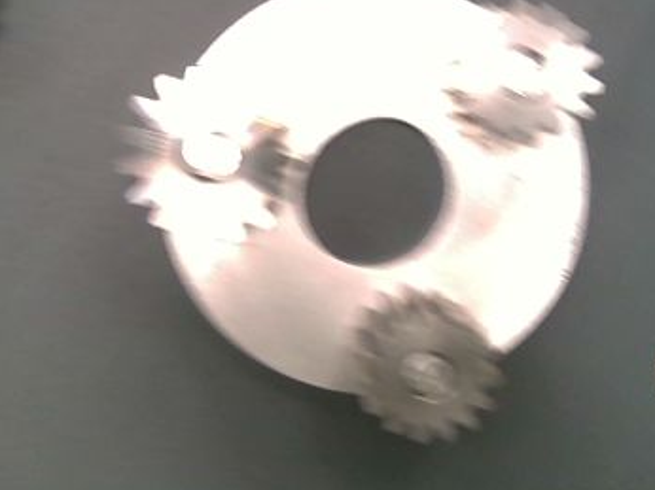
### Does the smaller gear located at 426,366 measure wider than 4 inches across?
no

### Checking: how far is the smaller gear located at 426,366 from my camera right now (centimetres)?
22.2 centimetres

